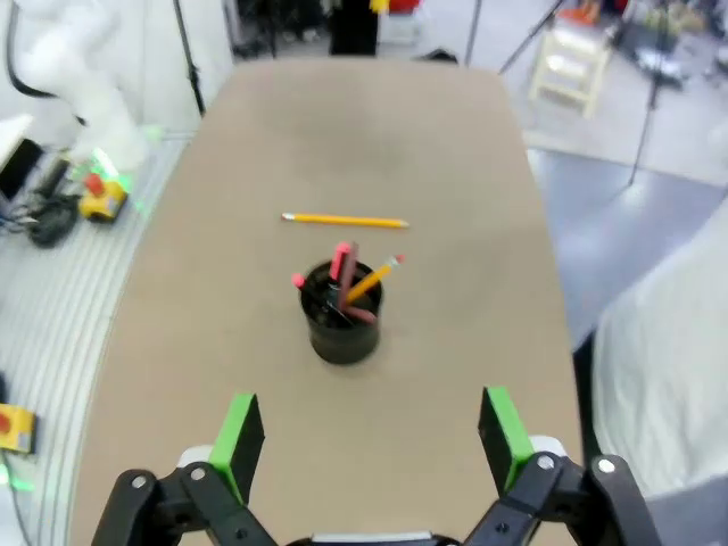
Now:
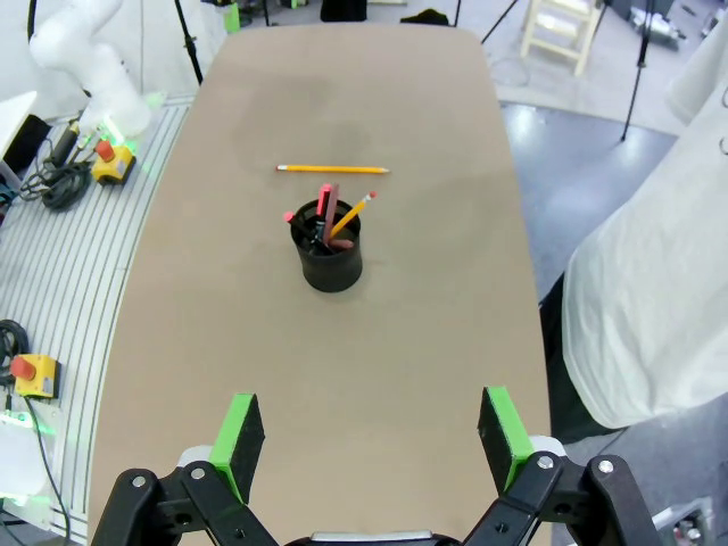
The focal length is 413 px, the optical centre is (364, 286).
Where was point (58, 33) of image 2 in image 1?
[55, 51]
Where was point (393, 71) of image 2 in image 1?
[410, 111]
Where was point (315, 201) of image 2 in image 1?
[329, 262]
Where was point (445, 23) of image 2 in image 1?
[456, 63]
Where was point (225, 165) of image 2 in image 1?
[224, 210]
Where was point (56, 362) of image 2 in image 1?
[33, 415]
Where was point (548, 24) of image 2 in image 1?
[557, 66]
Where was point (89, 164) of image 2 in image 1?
[77, 198]
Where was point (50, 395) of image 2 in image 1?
[26, 450]
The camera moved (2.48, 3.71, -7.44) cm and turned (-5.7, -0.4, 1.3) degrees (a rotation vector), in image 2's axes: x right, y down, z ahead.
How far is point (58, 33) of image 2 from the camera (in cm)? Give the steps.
Same point in image 1: (55, 51)
Lens distortion: too large to triangulate
Depth ~ 52.5 cm
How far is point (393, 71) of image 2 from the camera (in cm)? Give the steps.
Same point in image 1: (410, 111)
Lens distortion: too large to triangulate
Depth ~ 75.3 cm
